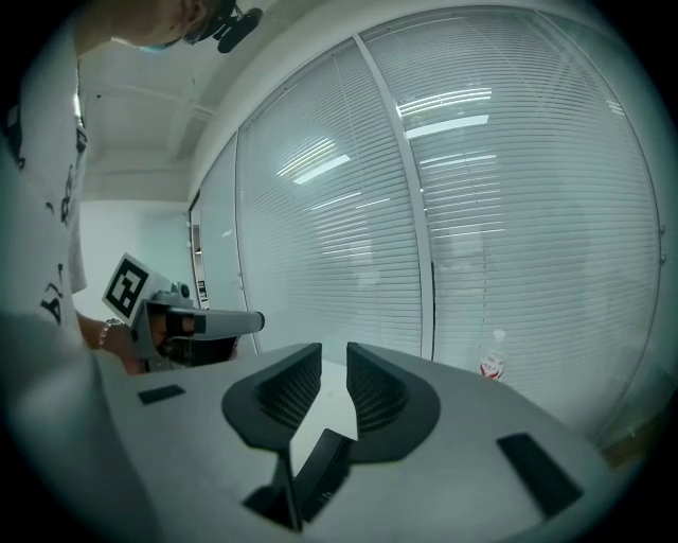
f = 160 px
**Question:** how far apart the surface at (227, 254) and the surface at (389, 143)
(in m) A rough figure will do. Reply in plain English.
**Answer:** Looks like 1.29 meters.

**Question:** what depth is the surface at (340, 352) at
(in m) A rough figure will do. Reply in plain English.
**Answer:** Estimated at 0.67 meters.

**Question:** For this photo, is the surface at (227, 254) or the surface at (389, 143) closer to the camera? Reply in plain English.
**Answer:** The surface at (389, 143) is nearer.

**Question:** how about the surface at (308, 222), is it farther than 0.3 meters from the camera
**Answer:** yes

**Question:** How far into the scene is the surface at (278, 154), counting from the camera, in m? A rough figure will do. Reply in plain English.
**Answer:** That's 0.75 meters.

